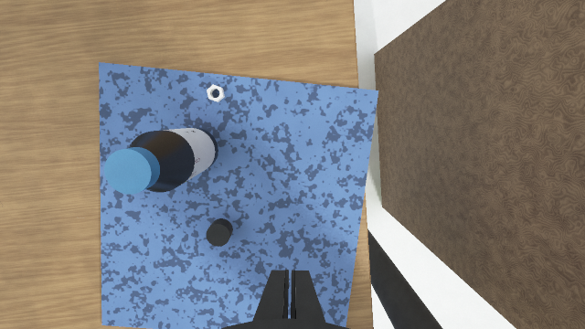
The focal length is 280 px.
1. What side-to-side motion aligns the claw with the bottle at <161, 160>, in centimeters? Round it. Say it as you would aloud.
left: nine centimetres
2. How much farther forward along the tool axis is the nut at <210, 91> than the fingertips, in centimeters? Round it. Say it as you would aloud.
twenty-one centimetres
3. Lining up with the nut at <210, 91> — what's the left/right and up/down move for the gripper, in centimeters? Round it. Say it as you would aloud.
left: nine centimetres, up: nine centimetres
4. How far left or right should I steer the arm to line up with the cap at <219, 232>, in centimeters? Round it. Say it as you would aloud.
left: eight centimetres
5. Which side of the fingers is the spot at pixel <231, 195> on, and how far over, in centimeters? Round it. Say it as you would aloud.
left: seven centimetres
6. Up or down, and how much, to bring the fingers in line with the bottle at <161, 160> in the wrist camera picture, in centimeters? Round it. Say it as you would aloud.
up: three centimetres
